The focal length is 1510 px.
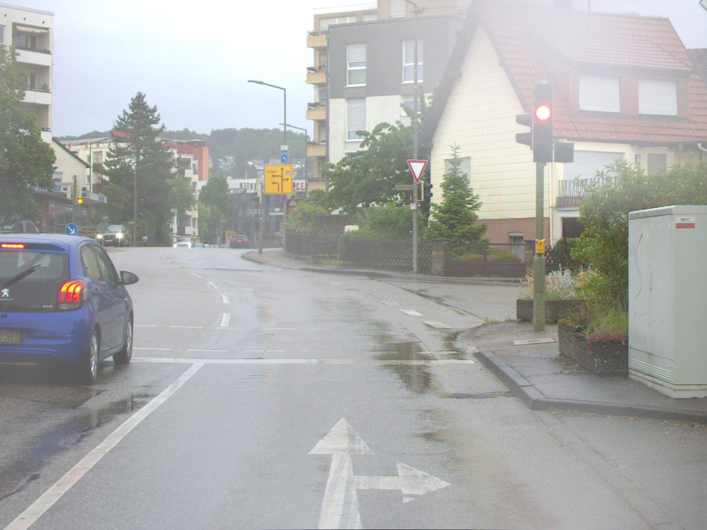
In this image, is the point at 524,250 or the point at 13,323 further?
the point at 524,250

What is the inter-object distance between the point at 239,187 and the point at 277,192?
78.0 inches

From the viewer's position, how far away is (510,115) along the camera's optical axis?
5050 centimetres

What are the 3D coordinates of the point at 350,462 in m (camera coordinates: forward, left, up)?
(9.93, 0.02, -1.29)

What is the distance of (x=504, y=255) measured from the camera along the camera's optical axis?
154 feet

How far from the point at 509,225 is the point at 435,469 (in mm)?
41127

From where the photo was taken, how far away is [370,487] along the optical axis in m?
8.90

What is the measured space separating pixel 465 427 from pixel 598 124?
3789 centimetres

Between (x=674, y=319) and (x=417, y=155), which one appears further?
(x=417, y=155)

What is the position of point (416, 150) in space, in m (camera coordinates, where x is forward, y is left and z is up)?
(56.57, -2.38, 4.24)

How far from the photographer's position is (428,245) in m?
47.0

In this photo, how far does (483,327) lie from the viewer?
72.3 feet

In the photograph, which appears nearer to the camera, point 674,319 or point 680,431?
point 680,431

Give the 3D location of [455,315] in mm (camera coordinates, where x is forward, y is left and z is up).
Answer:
(26263, -1766, -861)

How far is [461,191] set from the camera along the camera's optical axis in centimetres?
4761

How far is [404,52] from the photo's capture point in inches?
3091

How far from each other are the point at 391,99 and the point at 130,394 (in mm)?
65786

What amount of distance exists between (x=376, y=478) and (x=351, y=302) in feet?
226

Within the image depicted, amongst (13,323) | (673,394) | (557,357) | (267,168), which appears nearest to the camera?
(673,394)

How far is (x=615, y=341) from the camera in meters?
13.8

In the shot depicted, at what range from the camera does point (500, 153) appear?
51.0m

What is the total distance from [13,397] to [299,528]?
275 inches

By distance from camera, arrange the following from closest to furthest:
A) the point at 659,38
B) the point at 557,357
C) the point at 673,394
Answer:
the point at 673,394
the point at 557,357
the point at 659,38
